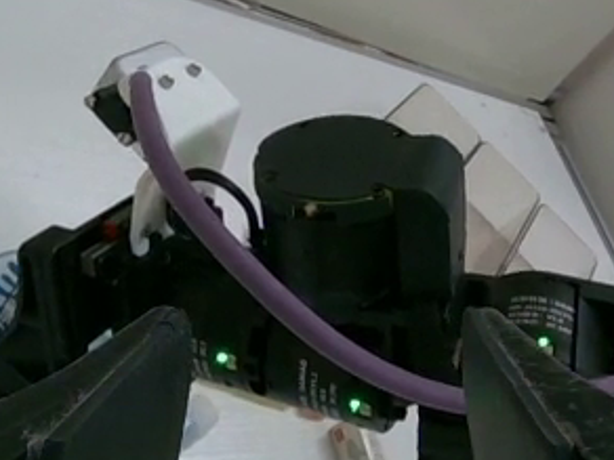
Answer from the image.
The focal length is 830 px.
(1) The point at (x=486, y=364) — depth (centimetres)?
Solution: 11.7 cm
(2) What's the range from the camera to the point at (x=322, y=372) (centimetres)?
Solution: 30.9 cm
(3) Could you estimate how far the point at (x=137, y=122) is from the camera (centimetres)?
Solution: 27.4 cm
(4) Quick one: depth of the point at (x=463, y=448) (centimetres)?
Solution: 28.6 cm
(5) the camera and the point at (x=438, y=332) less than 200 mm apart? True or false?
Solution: false
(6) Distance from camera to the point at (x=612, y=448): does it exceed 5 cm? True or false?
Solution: true
